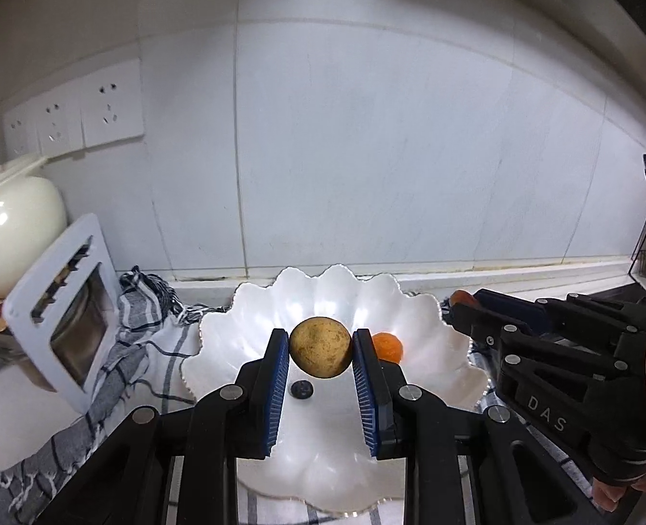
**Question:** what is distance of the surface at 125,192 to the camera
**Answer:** 30.2 centimeters

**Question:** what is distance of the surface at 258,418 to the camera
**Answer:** 7.0 centimeters

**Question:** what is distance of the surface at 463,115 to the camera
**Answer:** 30.2 centimeters

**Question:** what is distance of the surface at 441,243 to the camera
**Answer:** 40.6 centimeters

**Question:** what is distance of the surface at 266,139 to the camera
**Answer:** 29.9 centimeters

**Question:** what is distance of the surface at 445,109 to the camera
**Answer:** 29.7 centimeters

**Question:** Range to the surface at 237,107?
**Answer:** 27.4 centimeters

